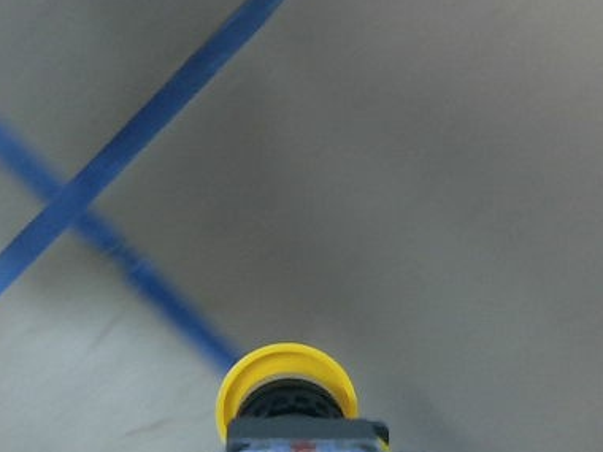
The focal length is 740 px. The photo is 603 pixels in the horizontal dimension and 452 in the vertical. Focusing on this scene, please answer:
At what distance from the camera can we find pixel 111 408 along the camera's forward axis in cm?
25.8

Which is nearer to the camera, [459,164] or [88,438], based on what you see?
[88,438]

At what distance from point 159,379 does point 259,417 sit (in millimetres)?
109

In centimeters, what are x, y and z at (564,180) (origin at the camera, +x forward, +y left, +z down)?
(28.8, -9.9, -1.7)

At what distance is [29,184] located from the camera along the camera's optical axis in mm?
247

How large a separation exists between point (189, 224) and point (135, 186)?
0.023m

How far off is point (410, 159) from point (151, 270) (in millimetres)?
103

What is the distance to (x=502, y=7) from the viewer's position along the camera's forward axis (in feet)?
0.910

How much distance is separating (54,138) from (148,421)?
0.106 m

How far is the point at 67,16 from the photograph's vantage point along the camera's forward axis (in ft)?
0.807

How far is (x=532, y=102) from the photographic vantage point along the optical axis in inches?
11.13

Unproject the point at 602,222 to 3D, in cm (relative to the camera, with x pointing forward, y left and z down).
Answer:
(29.2, -11.5, -0.1)

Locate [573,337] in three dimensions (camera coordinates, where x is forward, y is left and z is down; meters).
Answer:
(0.293, -0.105, 0.043)

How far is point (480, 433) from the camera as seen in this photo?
288 millimetres

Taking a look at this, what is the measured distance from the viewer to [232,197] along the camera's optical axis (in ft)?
0.860

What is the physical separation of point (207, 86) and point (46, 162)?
6.2 centimetres

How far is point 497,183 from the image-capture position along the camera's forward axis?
282 millimetres

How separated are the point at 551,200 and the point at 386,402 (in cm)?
9.9

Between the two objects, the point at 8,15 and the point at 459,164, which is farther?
the point at 459,164

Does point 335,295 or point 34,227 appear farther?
point 335,295

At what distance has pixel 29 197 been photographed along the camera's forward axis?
24.8 cm
